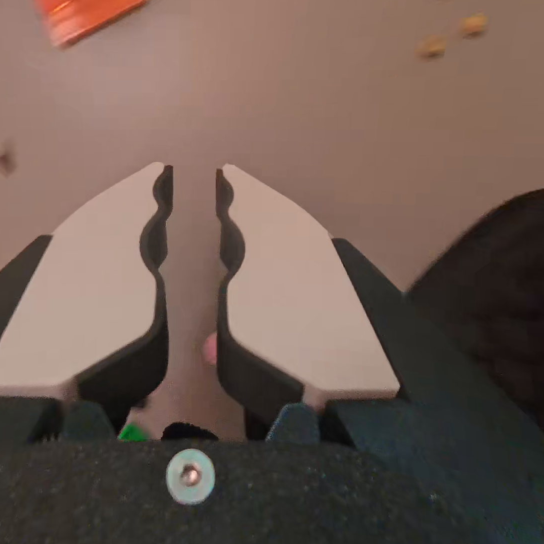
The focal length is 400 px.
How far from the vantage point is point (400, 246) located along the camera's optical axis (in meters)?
0.190

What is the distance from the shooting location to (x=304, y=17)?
6.83 inches

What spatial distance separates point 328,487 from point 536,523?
0.026 m

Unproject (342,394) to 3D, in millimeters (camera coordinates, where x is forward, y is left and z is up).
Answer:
(70, -10, -18)

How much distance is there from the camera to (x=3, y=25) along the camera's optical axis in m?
0.163

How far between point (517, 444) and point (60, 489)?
0.062 m

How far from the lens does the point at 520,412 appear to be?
0.577 feet

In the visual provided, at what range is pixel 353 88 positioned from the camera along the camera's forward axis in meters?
0.180

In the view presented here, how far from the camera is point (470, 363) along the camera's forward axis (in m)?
0.079

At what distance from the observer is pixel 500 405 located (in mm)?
74

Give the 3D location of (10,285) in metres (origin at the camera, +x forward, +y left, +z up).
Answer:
(0.074, 0.052, -0.003)

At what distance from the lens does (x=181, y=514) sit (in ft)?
0.166

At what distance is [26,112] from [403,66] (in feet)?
0.589

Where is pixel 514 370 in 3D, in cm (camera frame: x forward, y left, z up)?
(17.9, -8.6, -3.3)

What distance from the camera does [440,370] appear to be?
0.252 feet
